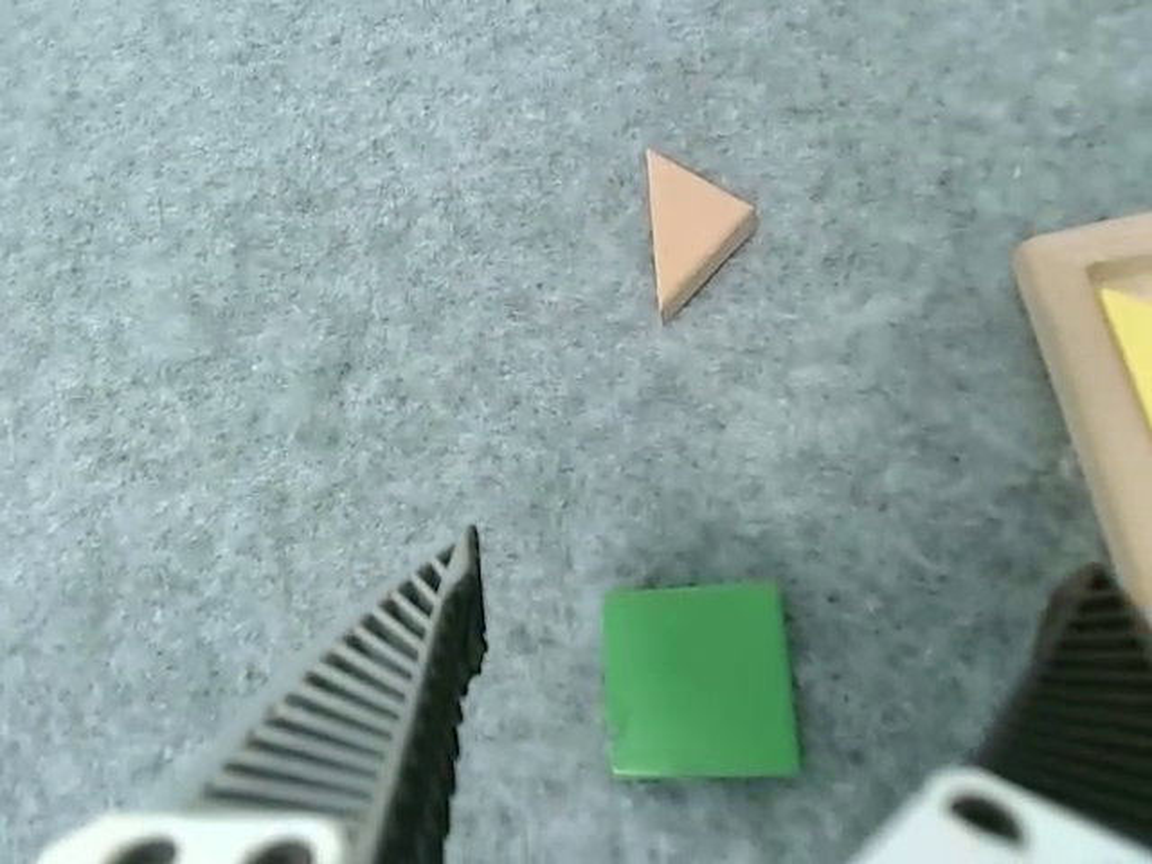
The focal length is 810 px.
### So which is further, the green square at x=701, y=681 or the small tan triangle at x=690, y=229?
small tan triangle

